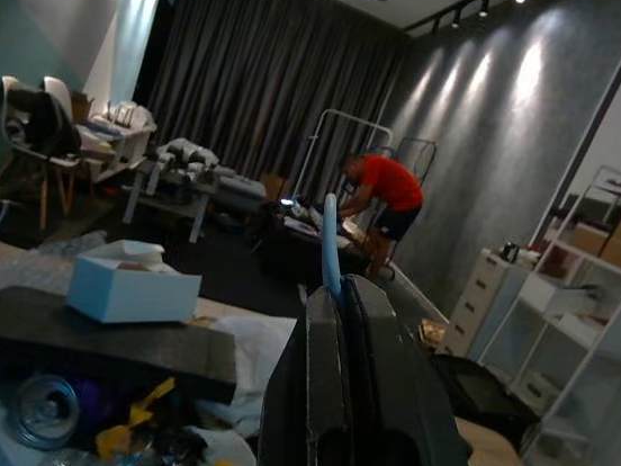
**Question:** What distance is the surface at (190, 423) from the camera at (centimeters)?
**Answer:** Approx. 38.1 centimeters.

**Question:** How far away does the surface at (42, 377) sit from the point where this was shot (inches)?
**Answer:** Approx. 13.3 inches.

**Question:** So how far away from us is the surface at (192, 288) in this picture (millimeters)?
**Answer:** Approx. 483 millimeters.

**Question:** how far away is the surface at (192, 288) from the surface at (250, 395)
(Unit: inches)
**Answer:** Approx. 4.9 inches.

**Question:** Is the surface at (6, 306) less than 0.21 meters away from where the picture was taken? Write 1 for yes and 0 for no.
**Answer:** 0

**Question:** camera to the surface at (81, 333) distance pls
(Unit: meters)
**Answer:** Approx. 0.379 meters.

